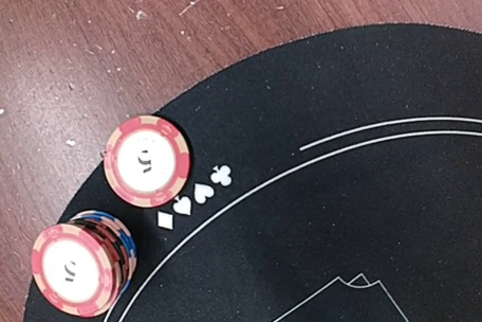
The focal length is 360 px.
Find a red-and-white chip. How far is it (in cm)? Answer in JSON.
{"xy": [146, 162], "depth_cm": 15.1}
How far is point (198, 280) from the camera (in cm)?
15.6
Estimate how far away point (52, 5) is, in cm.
15.5
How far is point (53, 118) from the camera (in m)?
0.16
